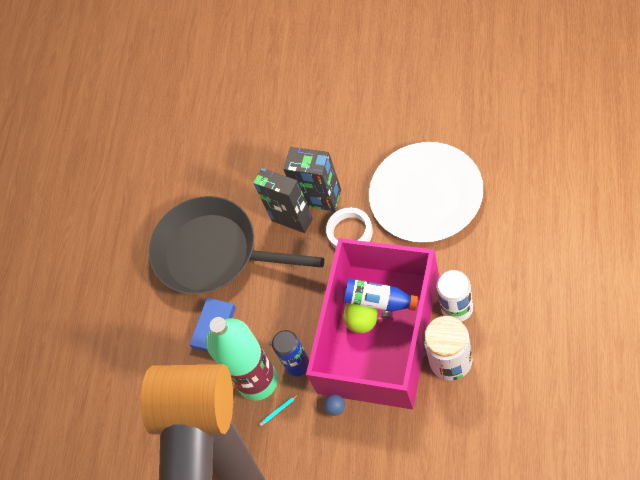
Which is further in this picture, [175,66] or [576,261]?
[175,66]

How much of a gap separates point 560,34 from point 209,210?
35.70 inches

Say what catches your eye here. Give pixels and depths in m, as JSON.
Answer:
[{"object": "box", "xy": [314, 177], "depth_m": 2.218}, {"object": "plate", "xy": [426, 192], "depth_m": 2.318}]

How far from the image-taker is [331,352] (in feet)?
7.192

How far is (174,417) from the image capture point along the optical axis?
1.405 m

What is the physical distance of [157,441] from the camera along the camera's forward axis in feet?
7.143

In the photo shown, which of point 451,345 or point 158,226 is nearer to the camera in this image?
point 451,345

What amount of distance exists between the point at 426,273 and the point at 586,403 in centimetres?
39.9

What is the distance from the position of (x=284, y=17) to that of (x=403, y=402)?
1.054 meters

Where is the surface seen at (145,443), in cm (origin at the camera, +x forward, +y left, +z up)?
(218.0, 36.1, -42.1)

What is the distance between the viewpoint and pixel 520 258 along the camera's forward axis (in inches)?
87.10

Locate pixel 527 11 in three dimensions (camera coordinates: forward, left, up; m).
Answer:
(2.489, -0.490, 0.539)

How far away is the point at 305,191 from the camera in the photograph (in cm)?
228.9

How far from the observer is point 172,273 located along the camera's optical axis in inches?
92.25

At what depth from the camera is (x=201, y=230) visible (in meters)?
2.379

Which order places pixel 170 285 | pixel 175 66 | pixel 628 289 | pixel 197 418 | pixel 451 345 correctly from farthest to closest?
pixel 175 66, pixel 170 285, pixel 628 289, pixel 451 345, pixel 197 418

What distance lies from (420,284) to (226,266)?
43.2 centimetres

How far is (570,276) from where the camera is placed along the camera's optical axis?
2174 millimetres
